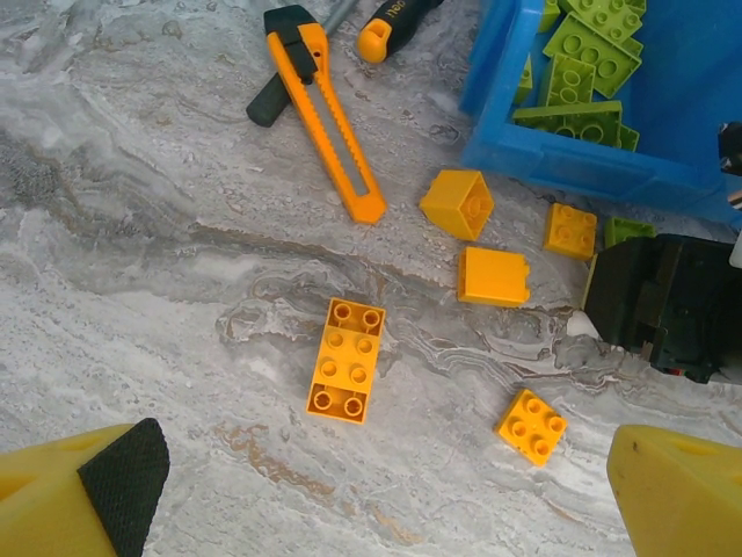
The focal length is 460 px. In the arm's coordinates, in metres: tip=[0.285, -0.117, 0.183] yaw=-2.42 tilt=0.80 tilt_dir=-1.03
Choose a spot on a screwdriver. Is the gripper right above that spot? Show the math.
Screwdriver: at (388, 23)
Where the gripper would land: (329, 444)
Error right in the image ≈ 0.029 m
Error up in the image ≈ 0.268 m
Image right, in the arm's axes = (cos(yaw), sin(yaw)) = (cos(-2.42), sin(-2.42)) = (-0.751, -0.661)
Image up, in the arm's axes = (-sin(yaw), cos(yaw)) = (0.661, -0.751)
Move = error right × image right + error up × image up = 0.029 × (-0.751, -0.661) + 0.268 × (0.661, -0.751) = (0.155, -0.220) m
Goal = tip + move = (0.285, -0.117) + (0.155, -0.220) = (0.440, -0.337) m
Distance to move = √(0.155² + (-0.220)²) = 0.269 m
Lined up (within 0.02 m)? 0.269 ≥ 0.02, so no
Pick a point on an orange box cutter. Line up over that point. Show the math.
Orange box cutter: at (331, 129)
Where the gripper would land: (329, 444)
Error right in the image ≈ -0.007 m
Error up in the image ≈ 0.191 m
Image right, in the arm's axes = (cos(yaw), sin(yaw)) = (cos(-2.42), sin(-2.42)) = (-0.751, -0.661)
Image up, in the arm's axes = (-sin(yaw), cos(yaw)) = (0.661, -0.751)
Move = error right × image right + error up × image up = -0.007 × (-0.751, -0.661) + 0.191 × (0.661, -0.751) = (0.132, -0.139) m
Goal = tip + move = (0.285, -0.117) + (0.132, -0.139) = (0.417, -0.256) m
Distance to move = √(0.132² + (-0.139)²) = 0.192 m
Lined up to begin with (within 0.02 m)? 0.192 ≥ 0.02, so no
